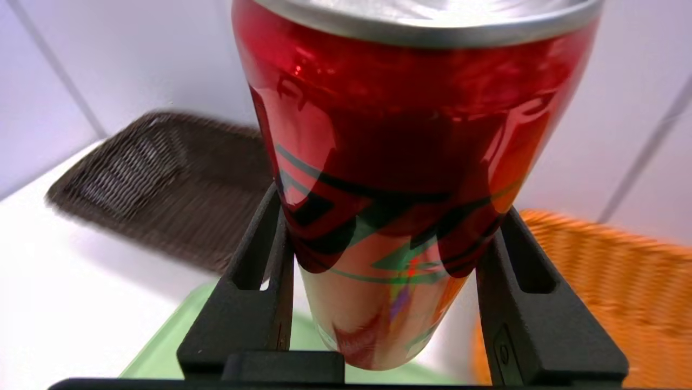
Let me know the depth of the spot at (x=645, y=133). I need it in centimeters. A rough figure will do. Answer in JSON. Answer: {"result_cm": 27}
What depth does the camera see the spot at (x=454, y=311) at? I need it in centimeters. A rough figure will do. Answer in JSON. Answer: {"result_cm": 38}
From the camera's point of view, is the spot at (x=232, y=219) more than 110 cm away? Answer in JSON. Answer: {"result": false}
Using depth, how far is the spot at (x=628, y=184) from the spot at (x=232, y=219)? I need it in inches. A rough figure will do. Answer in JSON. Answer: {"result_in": 18}
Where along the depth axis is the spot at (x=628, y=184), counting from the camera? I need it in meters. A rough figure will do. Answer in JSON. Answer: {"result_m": 0.30}
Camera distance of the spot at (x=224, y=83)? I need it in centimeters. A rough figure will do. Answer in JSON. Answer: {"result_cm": 44}
